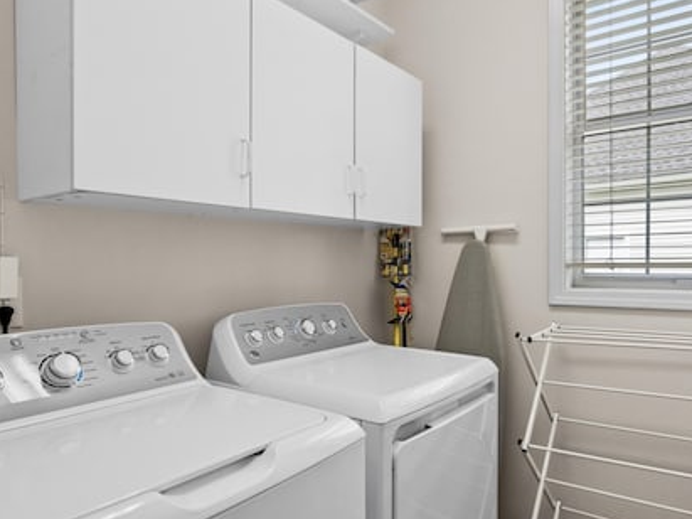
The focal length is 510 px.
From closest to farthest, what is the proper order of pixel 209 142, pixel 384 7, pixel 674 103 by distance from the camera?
pixel 209 142 < pixel 674 103 < pixel 384 7

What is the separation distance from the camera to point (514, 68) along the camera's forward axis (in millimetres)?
2049

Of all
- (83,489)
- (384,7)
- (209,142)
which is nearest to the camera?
(83,489)

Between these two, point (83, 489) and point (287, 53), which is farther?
point (287, 53)

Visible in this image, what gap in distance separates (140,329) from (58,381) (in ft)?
0.83

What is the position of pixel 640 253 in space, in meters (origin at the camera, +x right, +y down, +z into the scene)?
(1.09, -0.02, 1.80)

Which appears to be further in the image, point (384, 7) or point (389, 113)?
point (384, 7)

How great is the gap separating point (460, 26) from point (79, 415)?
204cm

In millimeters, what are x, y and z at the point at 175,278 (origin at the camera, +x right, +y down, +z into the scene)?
(-536, 62, 1678)

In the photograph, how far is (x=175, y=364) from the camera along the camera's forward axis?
53.7 inches

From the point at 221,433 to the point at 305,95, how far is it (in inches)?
41.7

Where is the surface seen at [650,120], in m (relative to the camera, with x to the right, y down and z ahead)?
(1.11, -0.51, 1.77)

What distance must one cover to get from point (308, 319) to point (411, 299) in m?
0.70

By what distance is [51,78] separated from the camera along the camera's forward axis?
1.21 metres

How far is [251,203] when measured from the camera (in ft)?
4.83

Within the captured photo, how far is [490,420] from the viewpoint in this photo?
158cm

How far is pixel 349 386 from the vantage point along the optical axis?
1323 mm

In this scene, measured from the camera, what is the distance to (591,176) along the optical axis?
191cm

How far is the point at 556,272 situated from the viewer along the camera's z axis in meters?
1.92

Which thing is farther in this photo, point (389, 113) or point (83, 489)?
point (389, 113)

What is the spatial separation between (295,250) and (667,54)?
5.09 ft

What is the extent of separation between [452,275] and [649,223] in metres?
0.81

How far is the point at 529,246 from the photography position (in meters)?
2.00
